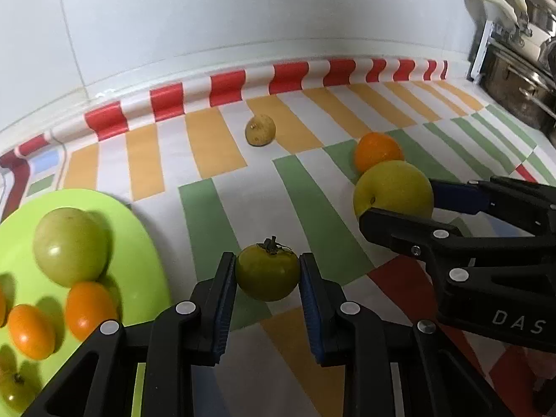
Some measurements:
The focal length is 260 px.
Question: If someone looks at this photo as it is, which side, right or left, should they search for the pale green apple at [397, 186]?
Answer: Right.

Question: Would the green tomato at [266, 268] have to shift right in the image to move horizontally toward the pale green apple?
Answer: Yes.

Question: Panning which way, right or left, would carry the light green plate at [134, 277] out of view before it ever reaches the centre?
Answer: Right.

